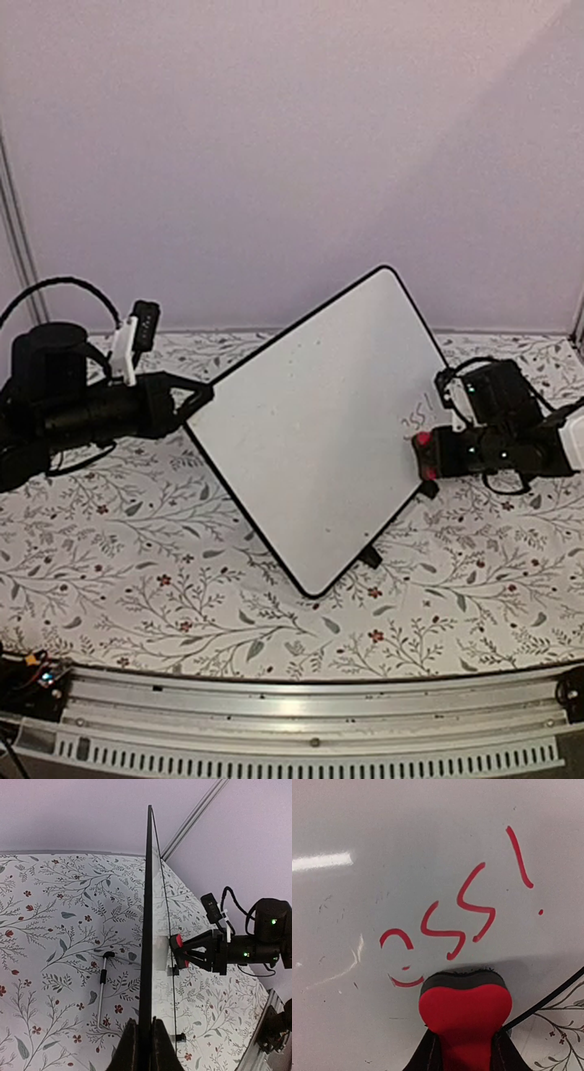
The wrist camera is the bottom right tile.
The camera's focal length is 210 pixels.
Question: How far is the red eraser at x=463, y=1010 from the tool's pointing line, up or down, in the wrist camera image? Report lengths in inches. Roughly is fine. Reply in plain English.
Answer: Go 1 inch up.

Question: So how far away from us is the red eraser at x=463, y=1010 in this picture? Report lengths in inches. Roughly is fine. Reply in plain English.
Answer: Maybe 3 inches.

